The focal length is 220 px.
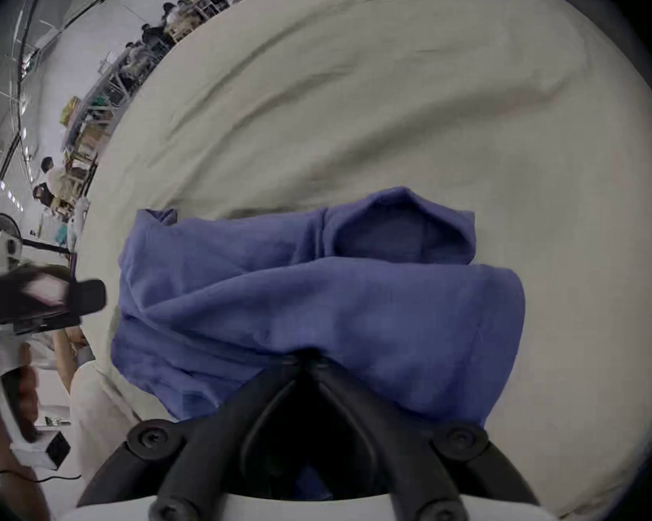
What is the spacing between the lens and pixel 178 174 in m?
0.19

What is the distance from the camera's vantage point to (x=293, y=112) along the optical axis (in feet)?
0.50

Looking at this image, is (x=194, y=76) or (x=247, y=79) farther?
(x=194, y=76)

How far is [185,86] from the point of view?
27.6 centimetres

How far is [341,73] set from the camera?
5.69 inches

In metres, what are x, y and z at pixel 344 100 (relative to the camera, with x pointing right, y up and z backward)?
(0.016, 0.117, -0.137)

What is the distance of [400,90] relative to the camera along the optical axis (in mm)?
123

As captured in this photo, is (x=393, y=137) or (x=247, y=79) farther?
(x=247, y=79)

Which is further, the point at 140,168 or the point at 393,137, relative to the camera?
the point at 140,168

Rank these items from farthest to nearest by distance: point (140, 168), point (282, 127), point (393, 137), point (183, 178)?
point (140, 168) → point (183, 178) → point (282, 127) → point (393, 137)

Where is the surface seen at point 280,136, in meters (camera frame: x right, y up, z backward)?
(-0.033, 0.094, -0.150)

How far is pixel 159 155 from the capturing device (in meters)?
0.23

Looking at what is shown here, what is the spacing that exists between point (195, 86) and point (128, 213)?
23.8 centimetres

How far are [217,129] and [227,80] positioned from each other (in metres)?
0.11

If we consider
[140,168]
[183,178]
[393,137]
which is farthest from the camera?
[140,168]

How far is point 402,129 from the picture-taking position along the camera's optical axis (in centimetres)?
12.2

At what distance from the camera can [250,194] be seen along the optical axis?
148 millimetres

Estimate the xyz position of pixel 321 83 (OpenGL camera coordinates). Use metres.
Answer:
(0.000, 0.149, -0.149)

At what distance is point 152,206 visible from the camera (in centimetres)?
20.3

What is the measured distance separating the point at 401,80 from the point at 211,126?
0.634 feet

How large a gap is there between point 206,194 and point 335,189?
11.4cm

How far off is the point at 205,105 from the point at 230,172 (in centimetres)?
15.9

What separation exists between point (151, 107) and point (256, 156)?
51.6 centimetres
